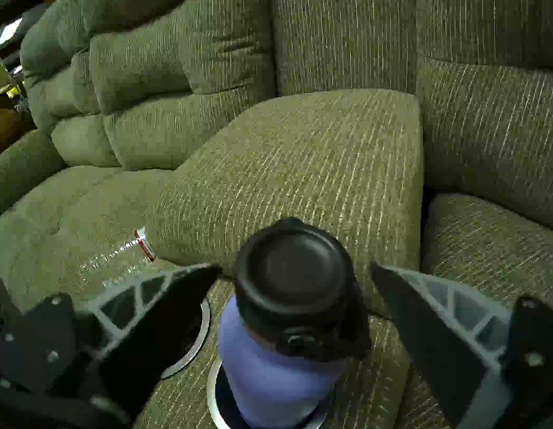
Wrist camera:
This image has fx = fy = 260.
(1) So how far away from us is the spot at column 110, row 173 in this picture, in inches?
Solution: The camera is 31.6 in from the spot at column 110, row 173.
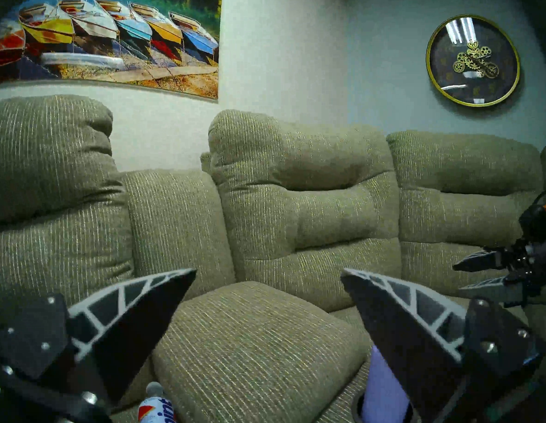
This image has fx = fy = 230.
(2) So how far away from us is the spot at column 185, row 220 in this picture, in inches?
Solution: The camera is 24.1 in from the spot at column 185, row 220.
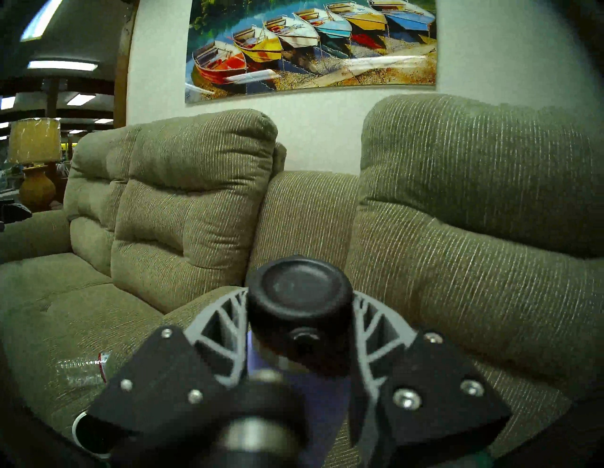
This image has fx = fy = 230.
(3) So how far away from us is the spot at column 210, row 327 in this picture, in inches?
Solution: The camera is 3.3 in from the spot at column 210, row 327.
